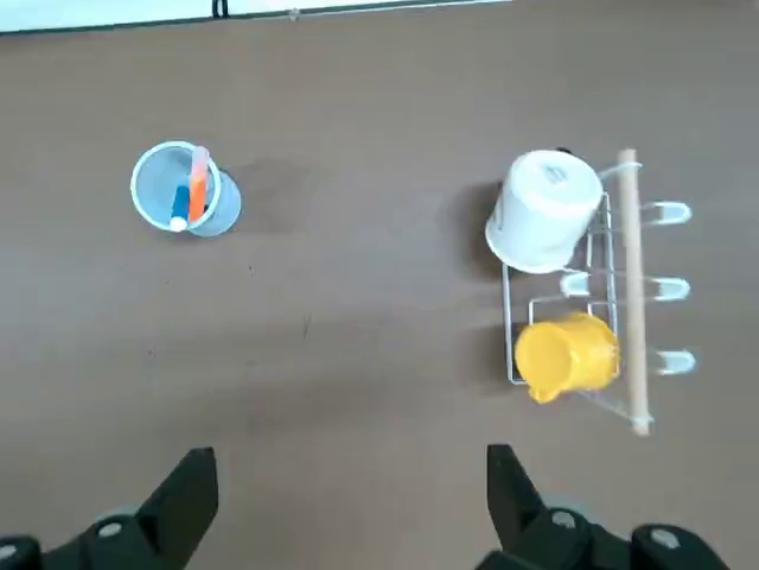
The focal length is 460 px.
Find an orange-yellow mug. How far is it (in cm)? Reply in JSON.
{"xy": [567, 353], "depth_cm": 41.0}
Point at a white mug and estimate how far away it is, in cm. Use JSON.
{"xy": [542, 226], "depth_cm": 41.8}
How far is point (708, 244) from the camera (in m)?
0.569
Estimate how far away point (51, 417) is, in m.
0.562
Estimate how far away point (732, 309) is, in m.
0.571
